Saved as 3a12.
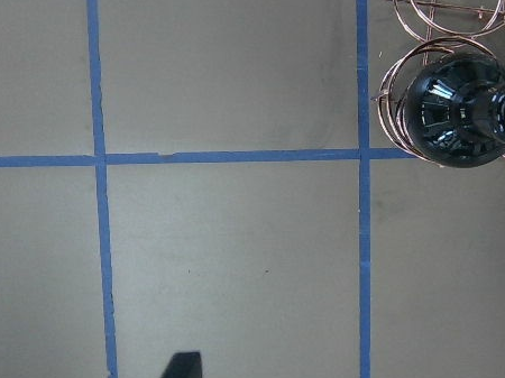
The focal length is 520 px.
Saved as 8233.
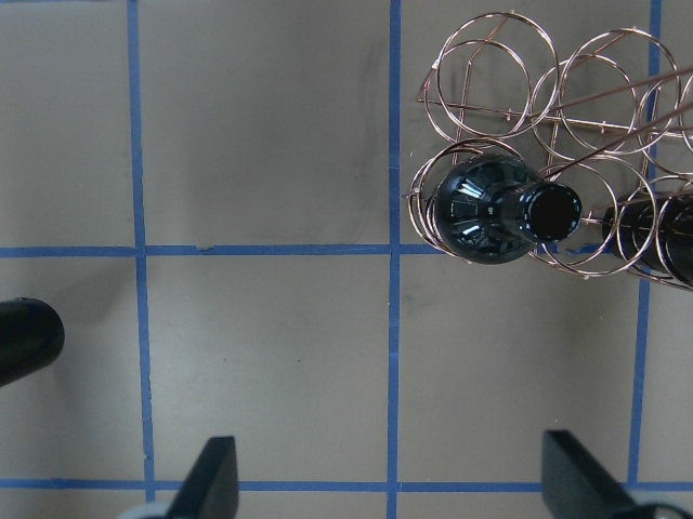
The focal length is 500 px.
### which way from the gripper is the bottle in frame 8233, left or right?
right

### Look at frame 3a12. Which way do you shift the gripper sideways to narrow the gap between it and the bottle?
right

